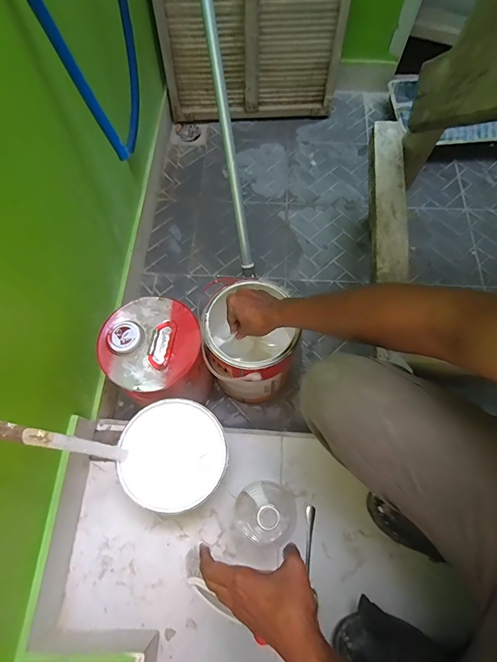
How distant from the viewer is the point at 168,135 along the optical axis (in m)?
1.17

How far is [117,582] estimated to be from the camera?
622mm

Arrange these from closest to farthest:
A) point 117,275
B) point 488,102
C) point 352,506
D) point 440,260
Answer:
point 488,102, point 352,506, point 117,275, point 440,260

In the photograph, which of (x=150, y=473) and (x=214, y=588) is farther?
(x=150, y=473)

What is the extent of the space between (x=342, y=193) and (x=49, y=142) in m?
0.76

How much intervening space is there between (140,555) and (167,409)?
26.9 cm

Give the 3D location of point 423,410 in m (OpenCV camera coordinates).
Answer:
(0.175, 0.079, 0.370)

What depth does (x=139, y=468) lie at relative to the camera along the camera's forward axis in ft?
1.83

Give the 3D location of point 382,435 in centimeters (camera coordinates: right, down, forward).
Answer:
(13.2, 10.3, 36.6)

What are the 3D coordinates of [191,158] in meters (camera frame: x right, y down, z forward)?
(-0.171, -0.518, 1.113)

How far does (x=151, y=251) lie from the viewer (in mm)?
981

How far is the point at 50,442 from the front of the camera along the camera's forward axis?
0.42 m

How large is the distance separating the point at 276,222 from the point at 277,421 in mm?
542

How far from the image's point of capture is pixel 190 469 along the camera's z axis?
55.4 centimetres

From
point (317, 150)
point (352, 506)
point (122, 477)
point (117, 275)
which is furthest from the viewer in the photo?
point (317, 150)

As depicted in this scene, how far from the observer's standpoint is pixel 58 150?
0.57 m

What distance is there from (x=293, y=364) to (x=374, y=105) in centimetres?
92.1

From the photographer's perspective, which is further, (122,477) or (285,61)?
(285,61)

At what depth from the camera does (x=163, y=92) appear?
3.555 feet

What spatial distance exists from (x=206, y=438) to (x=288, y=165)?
854mm

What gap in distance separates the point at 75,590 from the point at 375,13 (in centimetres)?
154.6

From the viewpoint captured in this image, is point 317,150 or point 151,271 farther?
point 317,150

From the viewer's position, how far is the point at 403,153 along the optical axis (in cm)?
74.6
